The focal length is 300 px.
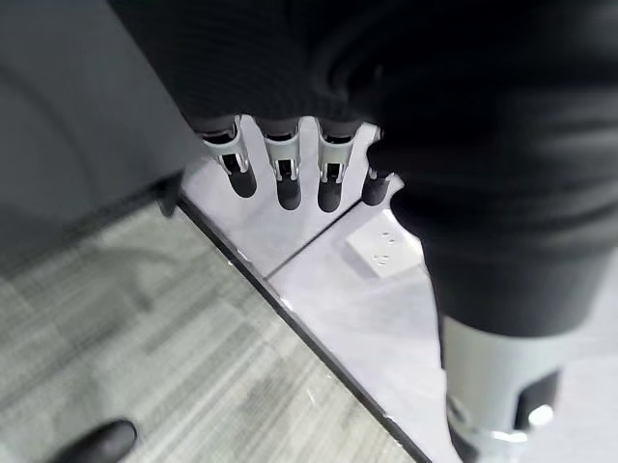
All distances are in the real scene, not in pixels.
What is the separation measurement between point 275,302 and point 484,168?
2.085 ft

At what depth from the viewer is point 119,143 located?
23.9 cm

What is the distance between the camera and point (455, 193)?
0.201 feet

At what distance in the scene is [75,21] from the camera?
0.169m

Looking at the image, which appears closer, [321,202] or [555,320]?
[555,320]

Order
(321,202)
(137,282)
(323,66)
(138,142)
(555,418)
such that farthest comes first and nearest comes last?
(137,282), (555,418), (138,142), (321,202), (323,66)

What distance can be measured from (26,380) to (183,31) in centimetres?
57.7

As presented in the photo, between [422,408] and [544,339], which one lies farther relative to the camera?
[422,408]

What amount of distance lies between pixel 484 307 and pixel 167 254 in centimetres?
62.1

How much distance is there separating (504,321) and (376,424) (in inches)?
28.37

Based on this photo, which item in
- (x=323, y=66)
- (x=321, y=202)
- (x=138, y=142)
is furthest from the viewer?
(x=138, y=142)

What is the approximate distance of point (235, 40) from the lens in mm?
62

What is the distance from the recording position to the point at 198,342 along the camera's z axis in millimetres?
559

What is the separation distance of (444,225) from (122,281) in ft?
1.997

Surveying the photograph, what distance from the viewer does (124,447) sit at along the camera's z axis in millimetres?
448

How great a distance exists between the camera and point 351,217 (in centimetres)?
43.9

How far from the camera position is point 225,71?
70 millimetres

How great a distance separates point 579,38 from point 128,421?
60.8 cm

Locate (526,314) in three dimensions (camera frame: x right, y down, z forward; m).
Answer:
(0.051, 0.016, 0.072)

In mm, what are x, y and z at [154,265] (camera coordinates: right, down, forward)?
(-308, 31, 579)

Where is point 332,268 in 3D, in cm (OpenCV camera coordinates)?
(3.2, 3.4, 52.5)

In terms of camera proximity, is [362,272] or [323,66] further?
[362,272]

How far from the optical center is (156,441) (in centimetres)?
47.0
